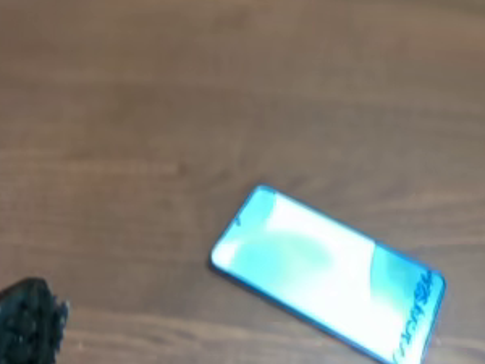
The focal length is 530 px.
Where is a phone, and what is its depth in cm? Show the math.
Location: (309, 264)
Endpoints: (234, 219), (432, 329)
Apparent size = sqrt((432 - 234)**2 + (329 - 219)**2) = 227 px
True size ~ 15.8 cm
Depth = focal length * true size / apparent size = 530 * 15.8 / 227 = 36.9 cm
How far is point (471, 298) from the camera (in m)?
0.379
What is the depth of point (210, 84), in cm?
48.2
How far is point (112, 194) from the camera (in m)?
0.400
